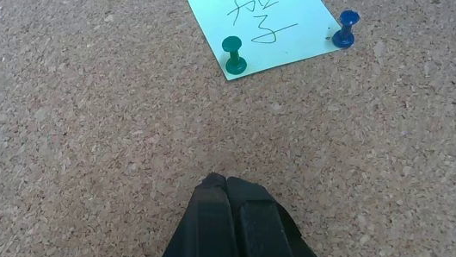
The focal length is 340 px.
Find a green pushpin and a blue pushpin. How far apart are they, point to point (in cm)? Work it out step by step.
Green pushpin: pixel (235, 54), depth ~ 12.0 cm
Blue pushpin: pixel (344, 28), depth ~ 12.2 cm
Offset in the image plane ~ 4.2 cm
Depth offset = 12.2 - 12.0 = 0.2 cm
Total distance = sqrt(offset in the image plane**2 + depth offset**2) = sqrt(4.2**2 + 0.2**2) = 4.2 cm
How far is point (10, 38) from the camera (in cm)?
15.0
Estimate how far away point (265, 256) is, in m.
0.060
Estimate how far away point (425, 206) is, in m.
0.097
